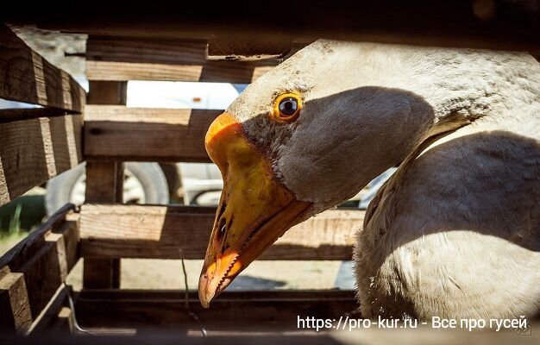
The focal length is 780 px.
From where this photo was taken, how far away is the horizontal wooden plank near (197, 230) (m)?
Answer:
around 1.296m
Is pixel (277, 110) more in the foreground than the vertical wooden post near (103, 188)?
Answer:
yes
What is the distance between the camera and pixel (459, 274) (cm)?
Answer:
around 88.3cm
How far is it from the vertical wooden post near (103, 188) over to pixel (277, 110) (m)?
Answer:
around 0.490m
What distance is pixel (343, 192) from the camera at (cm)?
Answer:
around 98.8cm
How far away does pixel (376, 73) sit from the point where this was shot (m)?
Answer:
around 0.955m
